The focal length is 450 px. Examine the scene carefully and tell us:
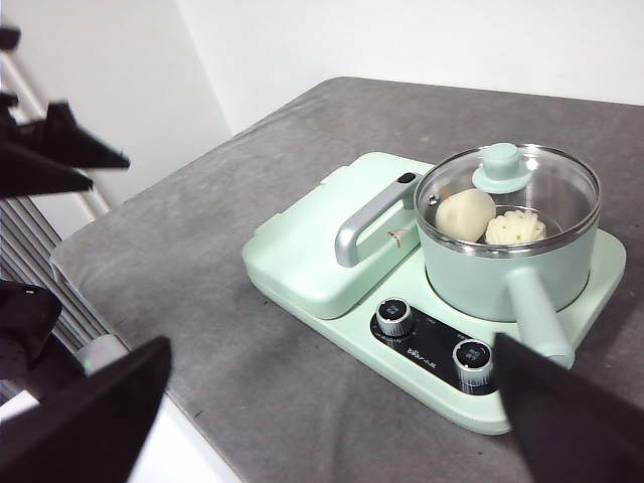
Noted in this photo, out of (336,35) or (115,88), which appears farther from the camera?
(115,88)

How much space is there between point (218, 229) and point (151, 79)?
953 mm

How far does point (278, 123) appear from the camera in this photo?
40.05 inches

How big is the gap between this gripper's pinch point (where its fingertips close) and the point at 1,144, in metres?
0.288

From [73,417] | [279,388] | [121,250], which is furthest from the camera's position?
[121,250]

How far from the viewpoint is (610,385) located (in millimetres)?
399

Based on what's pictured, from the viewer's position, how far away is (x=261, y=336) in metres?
0.541

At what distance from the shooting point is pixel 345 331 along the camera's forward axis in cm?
44.5

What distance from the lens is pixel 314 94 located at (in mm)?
1101

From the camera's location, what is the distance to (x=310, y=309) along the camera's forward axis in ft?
1.525

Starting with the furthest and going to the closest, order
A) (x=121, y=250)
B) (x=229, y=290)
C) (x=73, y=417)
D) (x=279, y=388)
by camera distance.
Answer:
1. (x=121, y=250)
2. (x=229, y=290)
3. (x=279, y=388)
4. (x=73, y=417)

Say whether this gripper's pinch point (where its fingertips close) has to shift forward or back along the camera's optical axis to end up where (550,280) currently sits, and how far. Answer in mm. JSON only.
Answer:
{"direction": "forward", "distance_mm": 252}

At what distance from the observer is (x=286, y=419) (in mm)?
450

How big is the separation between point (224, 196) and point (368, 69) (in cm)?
50.2

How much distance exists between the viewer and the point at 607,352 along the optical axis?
423 mm

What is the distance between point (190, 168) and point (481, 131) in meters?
0.574

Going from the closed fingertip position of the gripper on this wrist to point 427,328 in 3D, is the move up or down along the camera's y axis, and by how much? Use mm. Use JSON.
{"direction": "down", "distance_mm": 53}

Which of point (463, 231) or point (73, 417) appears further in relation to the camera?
point (463, 231)

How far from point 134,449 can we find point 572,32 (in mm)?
853

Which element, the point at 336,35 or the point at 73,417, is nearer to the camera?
the point at 73,417

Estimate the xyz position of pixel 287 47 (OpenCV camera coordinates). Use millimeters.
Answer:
(-115, -520, 1230)

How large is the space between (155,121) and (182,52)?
0.242 m

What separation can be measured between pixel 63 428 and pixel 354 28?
3.584 ft

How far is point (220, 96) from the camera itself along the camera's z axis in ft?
5.338

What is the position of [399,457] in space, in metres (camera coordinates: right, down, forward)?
(0.061, 0.188, 0.395)

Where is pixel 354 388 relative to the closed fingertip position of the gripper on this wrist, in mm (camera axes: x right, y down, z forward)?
(24, 120, 334)

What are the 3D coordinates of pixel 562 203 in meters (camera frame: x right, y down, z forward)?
(0.212, -0.033, 0.416)
